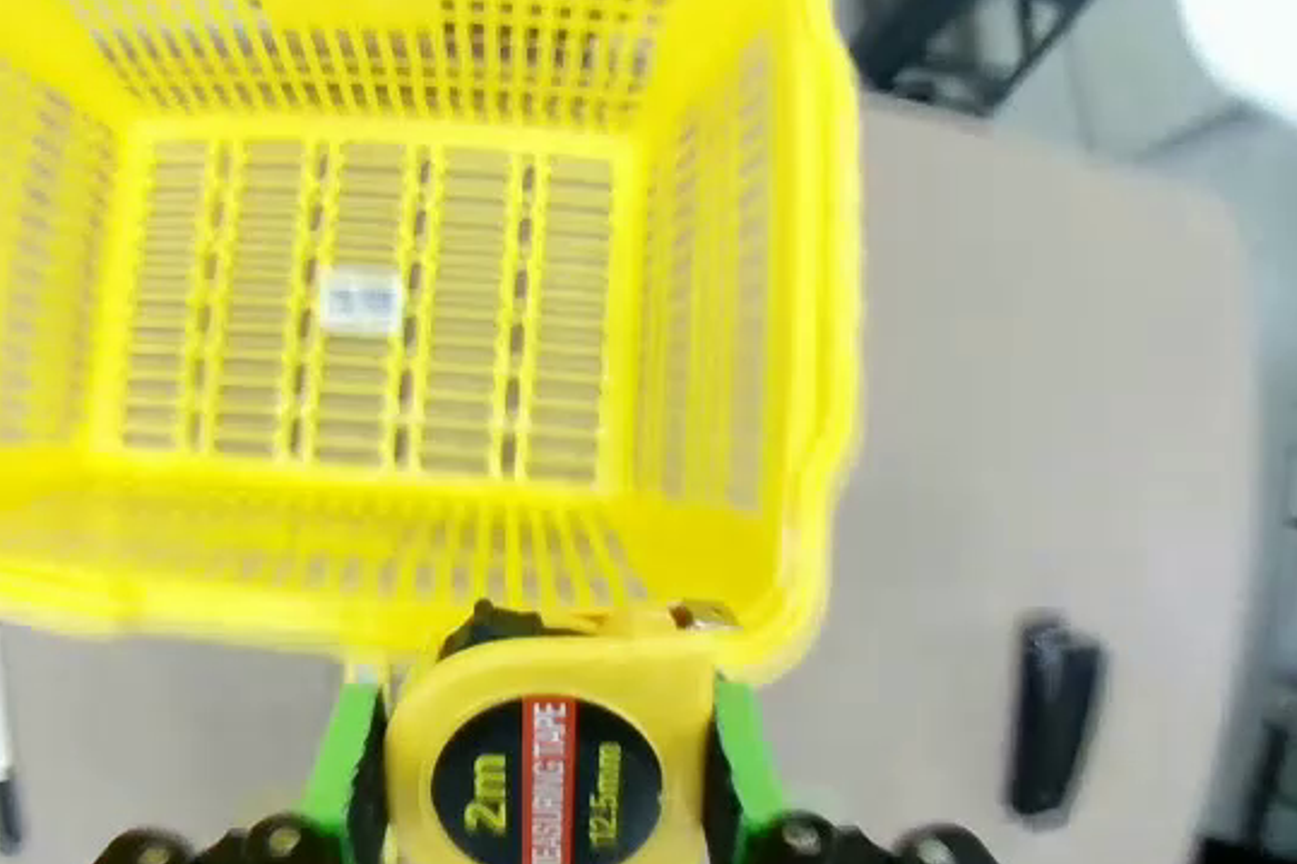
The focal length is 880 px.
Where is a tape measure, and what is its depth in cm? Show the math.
Position in the image: (540, 768)
Edge pixels: (385, 754), (702, 771)
Size in the image = √((702 − 385)² + (771 − 754)²) = 317 px
Physical size ≈ 4.8 cm
Distance = focal length × physical size ÷ size in the image = 880 × 4.8 ÷ 317 = 13.3 cm
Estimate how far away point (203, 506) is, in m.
0.37
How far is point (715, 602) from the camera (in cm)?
27.3
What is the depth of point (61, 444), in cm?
39.1
